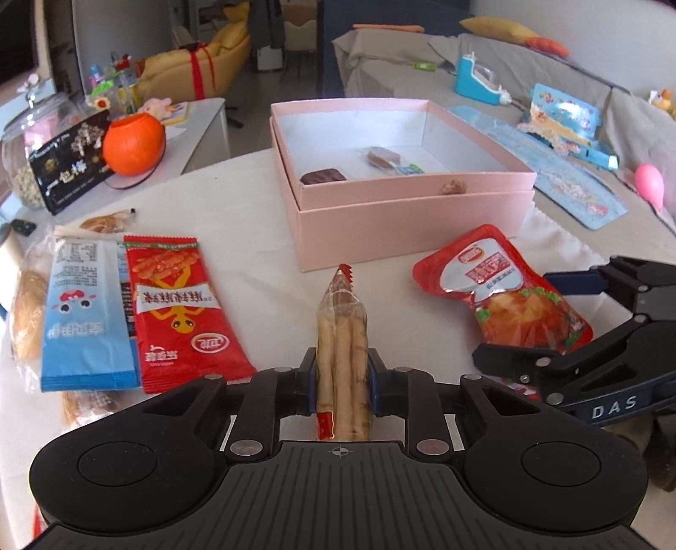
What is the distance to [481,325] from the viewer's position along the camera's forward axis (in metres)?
0.178

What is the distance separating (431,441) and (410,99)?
0.372 metres

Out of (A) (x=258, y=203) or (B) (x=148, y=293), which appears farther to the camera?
(A) (x=258, y=203)

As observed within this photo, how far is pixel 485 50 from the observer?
1.165 metres

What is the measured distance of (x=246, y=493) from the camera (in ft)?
0.152

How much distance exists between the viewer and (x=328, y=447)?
0.062 m

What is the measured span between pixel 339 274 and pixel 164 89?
183.8 centimetres

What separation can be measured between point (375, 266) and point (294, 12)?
3080mm

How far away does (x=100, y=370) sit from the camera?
4.78 inches

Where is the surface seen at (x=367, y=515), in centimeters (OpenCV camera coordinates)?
(0.5, 4.0, 4.2)

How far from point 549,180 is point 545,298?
1.642 feet

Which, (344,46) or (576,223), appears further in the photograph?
(344,46)

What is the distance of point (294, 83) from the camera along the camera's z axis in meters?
2.706

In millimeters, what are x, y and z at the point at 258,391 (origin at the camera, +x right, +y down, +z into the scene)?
(-23, 32, 85)

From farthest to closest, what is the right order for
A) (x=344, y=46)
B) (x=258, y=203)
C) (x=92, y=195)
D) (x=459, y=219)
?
(x=344, y=46), (x=92, y=195), (x=258, y=203), (x=459, y=219)

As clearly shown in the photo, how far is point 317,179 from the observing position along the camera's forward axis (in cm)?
29.2

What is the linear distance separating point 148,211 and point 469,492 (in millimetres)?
329

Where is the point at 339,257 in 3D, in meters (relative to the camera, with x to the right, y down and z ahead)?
(0.001, -0.015, 0.215)

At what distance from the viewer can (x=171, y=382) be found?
0.132 m

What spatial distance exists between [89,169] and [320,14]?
179.1 centimetres

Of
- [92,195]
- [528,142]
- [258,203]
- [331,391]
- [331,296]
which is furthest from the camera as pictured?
[528,142]

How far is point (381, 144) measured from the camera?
0.360 meters

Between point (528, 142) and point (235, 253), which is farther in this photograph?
point (528, 142)
